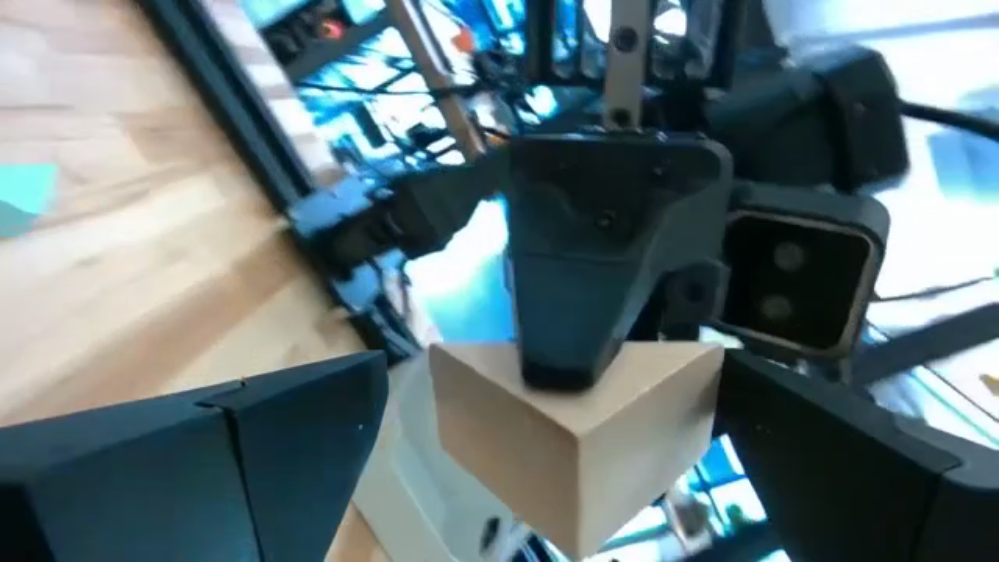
Q: How far is the tan wooden block at (578, 455) from me, looking through this camera? Measure in centimetres.
A: From the lens, the tan wooden block at (578, 455) is about 8.2 cm away.
Q: Relative to the gripper, how far over to the left or right is the tan wooden block at (578, 455)? Measure in centimetres.
A: The arm's lateral step to align the jaws with the tan wooden block at (578, 455) is 0.2 cm to the right.
